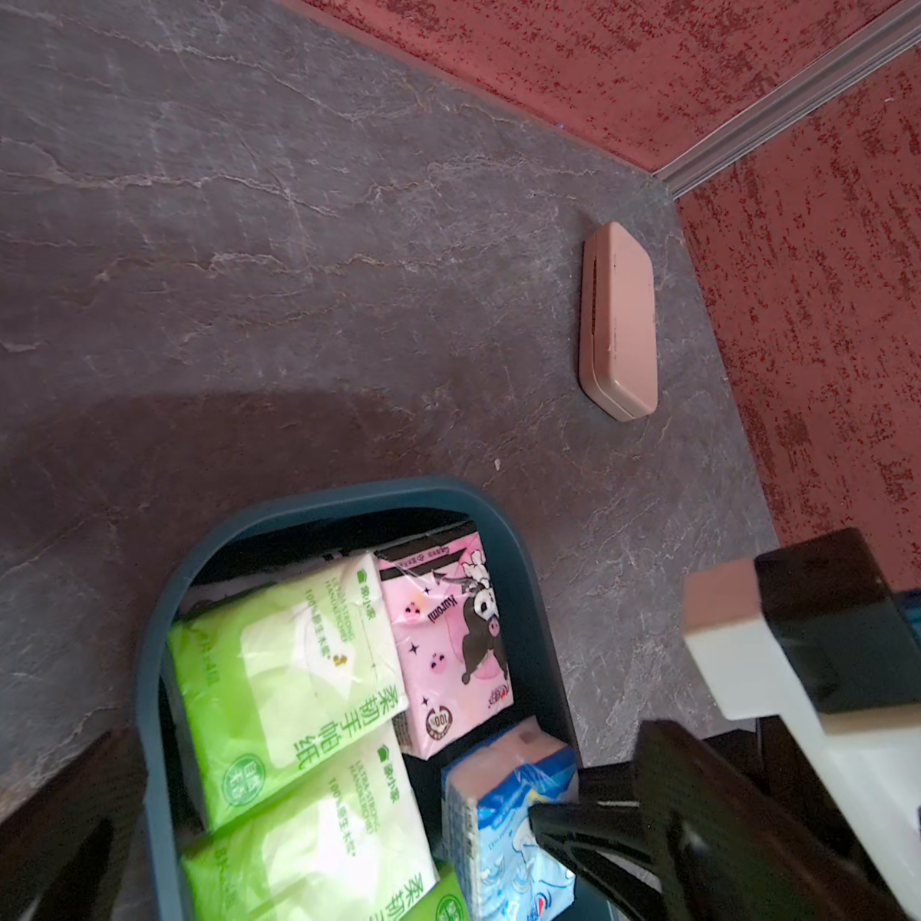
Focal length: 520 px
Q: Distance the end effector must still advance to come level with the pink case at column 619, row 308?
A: around 36.6 centimetres
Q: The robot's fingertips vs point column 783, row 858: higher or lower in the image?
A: higher
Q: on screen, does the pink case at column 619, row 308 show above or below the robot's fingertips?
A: above
